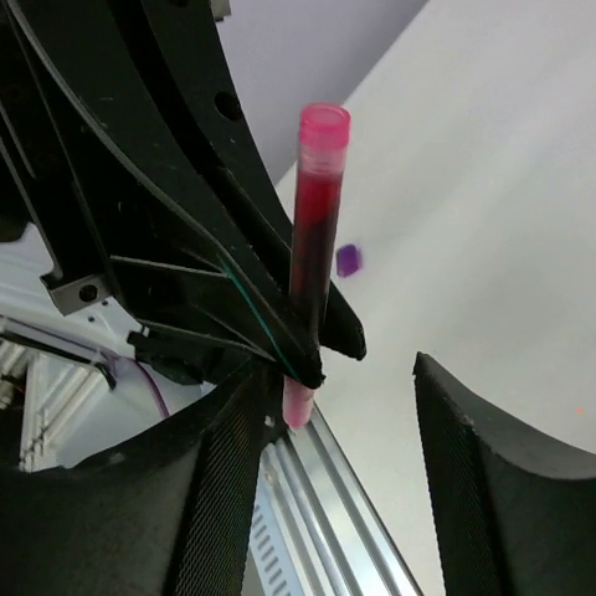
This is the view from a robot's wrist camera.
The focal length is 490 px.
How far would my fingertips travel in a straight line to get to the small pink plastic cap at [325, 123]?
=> 81 mm
